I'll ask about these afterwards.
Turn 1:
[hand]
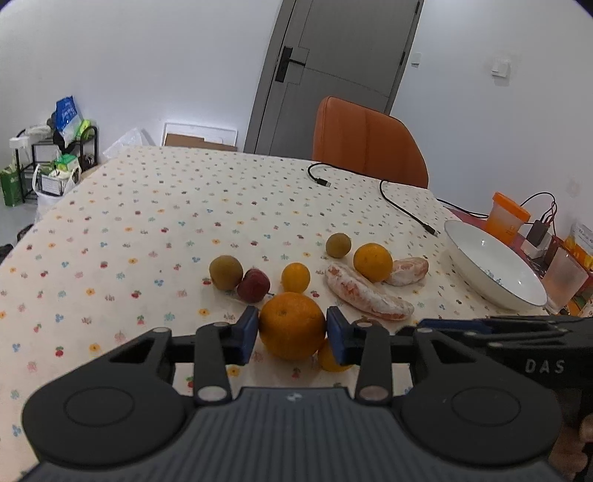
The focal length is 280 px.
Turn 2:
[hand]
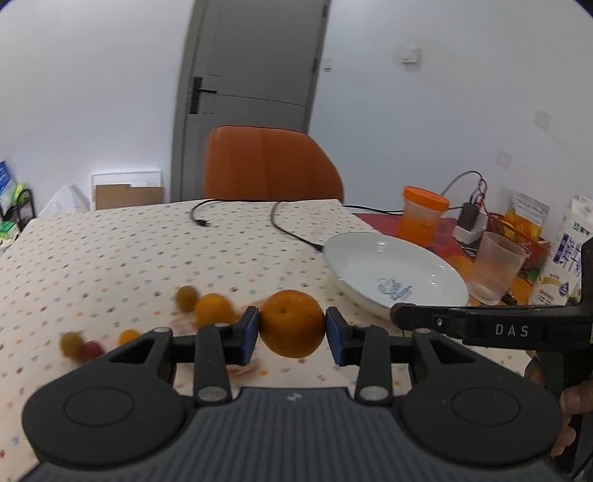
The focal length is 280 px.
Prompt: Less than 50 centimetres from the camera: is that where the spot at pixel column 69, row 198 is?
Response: no

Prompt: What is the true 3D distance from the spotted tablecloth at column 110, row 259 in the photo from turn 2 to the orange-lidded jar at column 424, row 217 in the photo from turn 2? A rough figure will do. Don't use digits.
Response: fifty-four centimetres

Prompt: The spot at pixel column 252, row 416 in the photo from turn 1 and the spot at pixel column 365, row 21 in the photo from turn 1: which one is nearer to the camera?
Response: the spot at pixel column 252, row 416 in the photo from turn 1

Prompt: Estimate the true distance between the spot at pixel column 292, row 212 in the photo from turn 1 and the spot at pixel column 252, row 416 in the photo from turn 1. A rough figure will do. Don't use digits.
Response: thirty centimetres

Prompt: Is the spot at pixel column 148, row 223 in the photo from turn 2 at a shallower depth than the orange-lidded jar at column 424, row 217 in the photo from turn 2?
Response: yes

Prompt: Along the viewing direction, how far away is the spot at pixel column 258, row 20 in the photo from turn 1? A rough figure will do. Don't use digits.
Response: one hundred nineteen centimetres

